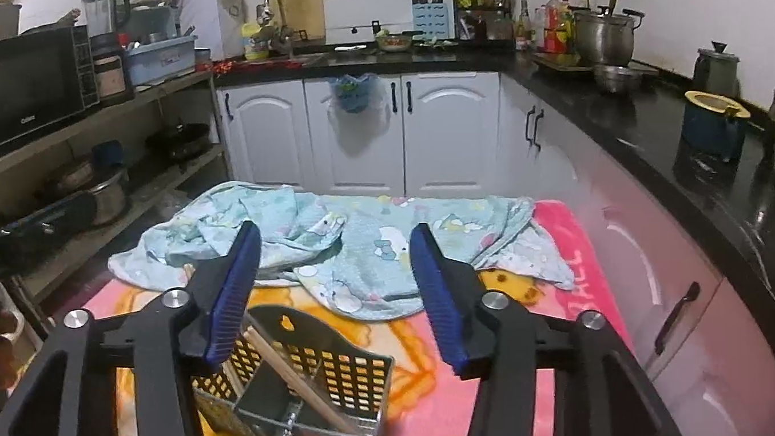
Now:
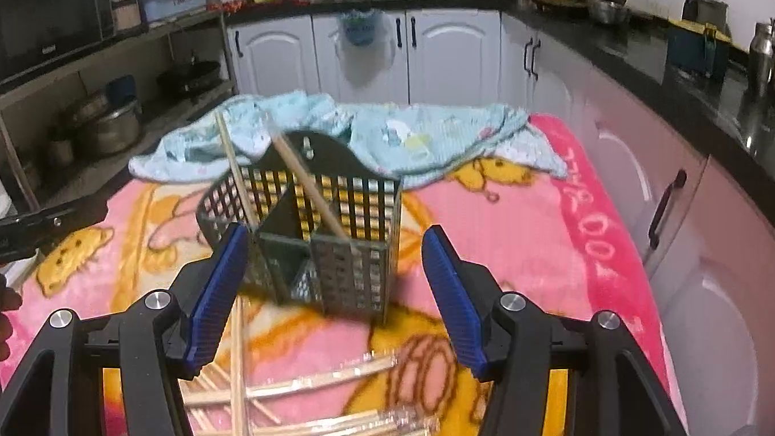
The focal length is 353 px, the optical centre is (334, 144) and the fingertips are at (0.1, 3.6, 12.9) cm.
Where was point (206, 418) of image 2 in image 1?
out of view
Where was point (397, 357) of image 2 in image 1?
out of view
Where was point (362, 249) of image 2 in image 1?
[350, 420]
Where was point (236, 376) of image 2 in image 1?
out of view
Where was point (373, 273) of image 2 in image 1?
out of view
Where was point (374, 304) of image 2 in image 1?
out of view
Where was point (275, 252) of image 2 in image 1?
[256, 420]
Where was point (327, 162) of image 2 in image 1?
[309, 336]
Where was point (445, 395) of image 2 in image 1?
out of view
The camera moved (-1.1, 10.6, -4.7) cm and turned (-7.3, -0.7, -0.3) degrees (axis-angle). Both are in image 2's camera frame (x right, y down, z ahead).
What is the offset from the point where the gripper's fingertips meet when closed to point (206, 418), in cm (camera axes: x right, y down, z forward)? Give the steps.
Match in image 1: out of view, so can't triangulate
Depth by eye: about 21.2 cm
Right of the camera: about -10.7 cm
Down from the camera: about 22.8 cm
From the fingertips = (right, down, depth) - fingertips = (-10.7, 22.8, 21.2) - (0.1, 3.6, 12.9) = (-10.8, 19.2, 8.3) cm
Between the fingers? no
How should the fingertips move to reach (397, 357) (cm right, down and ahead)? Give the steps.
Match in image 1: out of view, so can't triangulate
Depth by eye: about 26.2 cm
Right of the camera: about 5.4 cm
Down from the camera: about 18.5 cm
From the fingertips = (right, down, depth) - fingertips = (5.4, 18.5, 26.2) - (0.1, 3.6, 12.9) = (5.3, 14.9, 13.3) cm
Between the fingers? no
